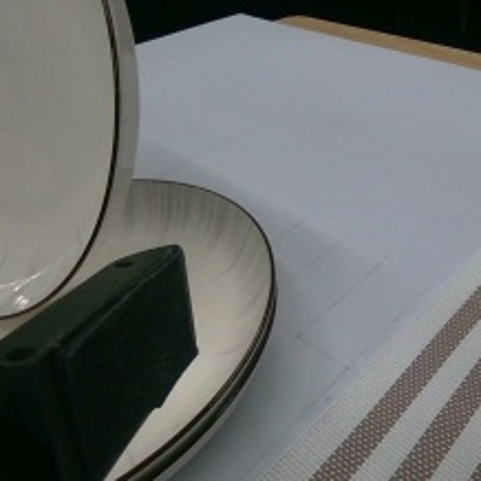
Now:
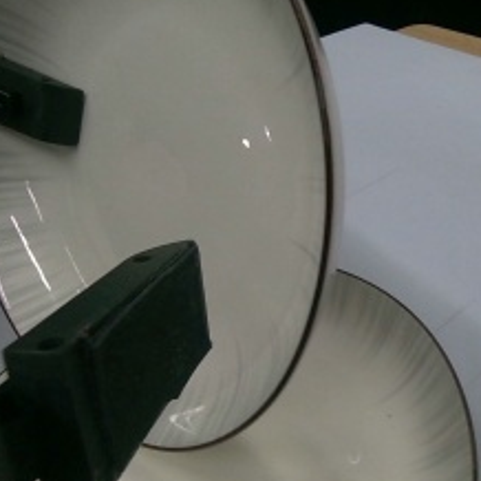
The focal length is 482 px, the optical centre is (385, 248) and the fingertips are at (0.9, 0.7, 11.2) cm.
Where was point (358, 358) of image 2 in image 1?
[201, 250]
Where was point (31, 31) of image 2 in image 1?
out of view
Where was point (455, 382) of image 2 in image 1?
[268, 253]
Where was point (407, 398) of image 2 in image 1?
[235, 272]
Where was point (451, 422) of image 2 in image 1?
[259, 279]
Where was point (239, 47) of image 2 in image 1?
out of view
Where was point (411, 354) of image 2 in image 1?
[238, 238]
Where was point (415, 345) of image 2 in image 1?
[241, 230]
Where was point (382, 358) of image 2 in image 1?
[219, 248]
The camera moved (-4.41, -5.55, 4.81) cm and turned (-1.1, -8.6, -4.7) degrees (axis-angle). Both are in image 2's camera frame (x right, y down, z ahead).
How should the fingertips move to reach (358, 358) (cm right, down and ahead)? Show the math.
In image 1: (201, 250)
Lens distortion: small
Without the rotation = (201, 250) rotated by (1.1, 8.6, 4.7) degrees = (281, 229)
Disparity in y = 229 - 358 = -129 px
Pixels from centre = 229 - 248 = -19 px
Depth = (focal length × move down - pixels from centre × move ahead) / disparity = (482 × (-5.55) - (-19) × 4.81) / (-129) = (-2675.1 - (-91.39)) / (-129) = -2583.71 / (-129) = 20.0 cm
Right of the camera = (x - centre x) × depth / focal length = (358 - 385) × 20.0 / 482 = -1.1 cm
Down from the camera = (y - centre y) × depth / focal length = (358 - 248) × 20.0 / 482 = 4.6 cm
Offset = (right, down, depth) - fingertips = (-1.1, 4.6, 20.0) - (0.9, 0.7, 11.2) = (-2.0, 3.9, 8.8) cm
Would closing now pinch that exact spot? no
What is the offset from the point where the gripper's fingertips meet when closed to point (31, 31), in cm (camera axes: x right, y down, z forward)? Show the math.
In image 1: out of view, so can't triangulate
Estimated depth ≈ 17.7 cm
Right of the camera ≈ -13.1 cm
Down from the camera ≈ -8.1 cm
Offset = (right, down, depth) - fingertips = (-13.1, -8.1, 17.7) - (0.9, 0.7, 11.2) = (-14.0, -8.8, 6.5) cm
Would closing now pinch that exact spot? no
